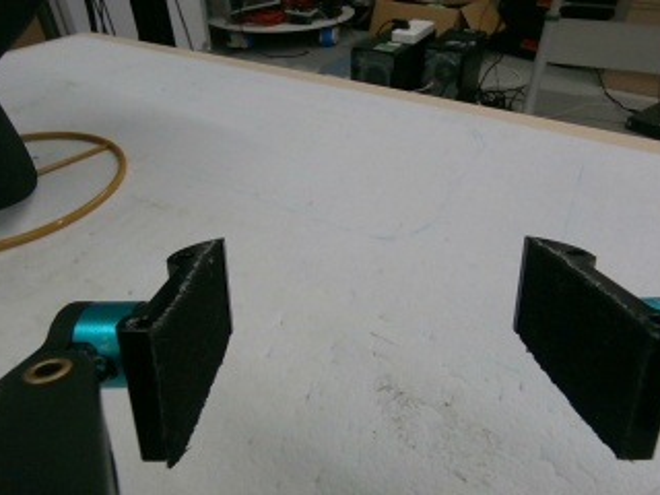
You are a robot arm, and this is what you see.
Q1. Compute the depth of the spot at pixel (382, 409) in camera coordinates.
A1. 174 millimeters

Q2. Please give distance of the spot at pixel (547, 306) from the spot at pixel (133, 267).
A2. 213 millimeters

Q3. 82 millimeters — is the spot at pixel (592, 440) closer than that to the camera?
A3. No

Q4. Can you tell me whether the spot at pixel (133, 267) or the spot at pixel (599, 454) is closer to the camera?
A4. The spot at pixel (599, 454)

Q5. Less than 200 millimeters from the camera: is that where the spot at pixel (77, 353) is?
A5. Yes

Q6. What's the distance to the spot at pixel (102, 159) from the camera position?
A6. 337 millimeters

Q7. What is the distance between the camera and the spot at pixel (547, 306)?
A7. 93 millimeters

